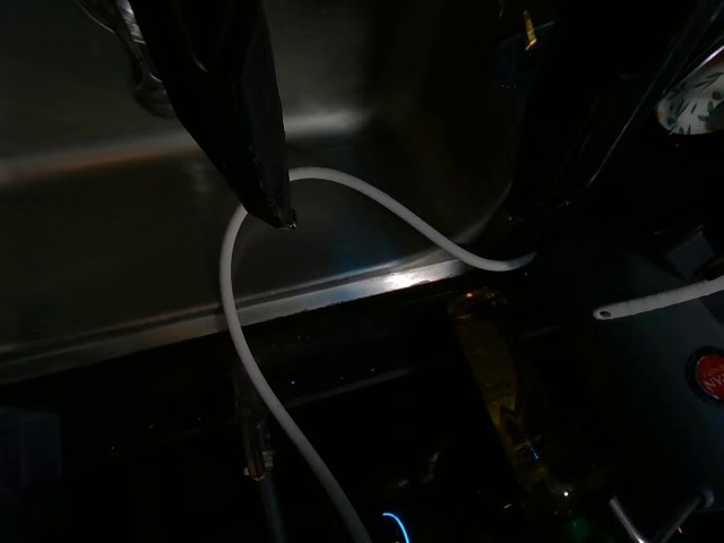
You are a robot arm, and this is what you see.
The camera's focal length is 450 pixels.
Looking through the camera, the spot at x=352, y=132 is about 48.6 centimetres away.
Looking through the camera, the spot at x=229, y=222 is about 43.8 centimetres away.
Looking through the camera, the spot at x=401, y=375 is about 51.9 centimetres away.
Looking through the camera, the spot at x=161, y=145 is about 45.5 centimetres away.
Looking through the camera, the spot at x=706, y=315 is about 37.4 centimetres away.
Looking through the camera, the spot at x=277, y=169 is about 9.2 centimetres away.
